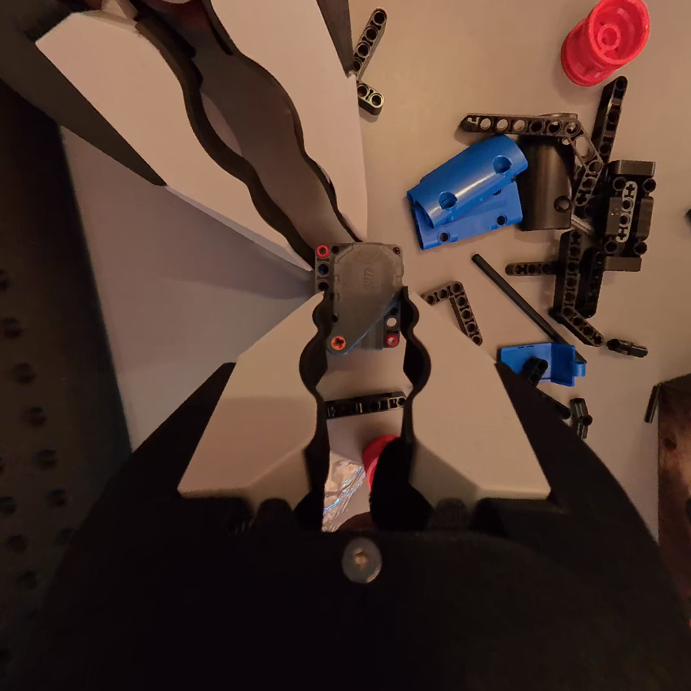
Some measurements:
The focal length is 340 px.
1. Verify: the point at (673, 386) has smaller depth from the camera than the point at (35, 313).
No
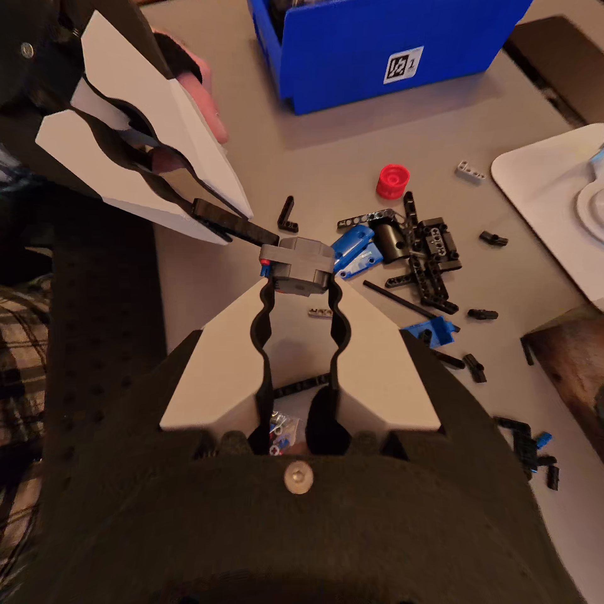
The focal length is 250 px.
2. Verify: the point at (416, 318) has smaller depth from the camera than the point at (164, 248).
Yes
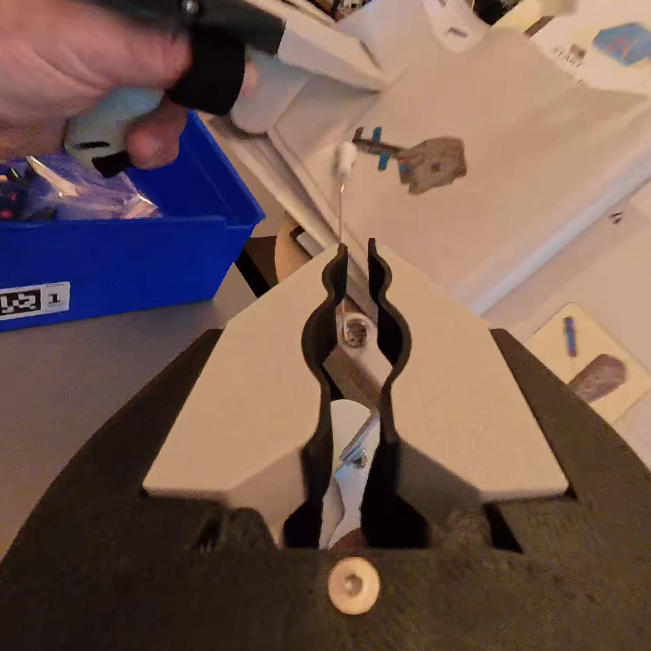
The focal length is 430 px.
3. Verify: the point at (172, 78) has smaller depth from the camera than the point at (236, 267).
Yes
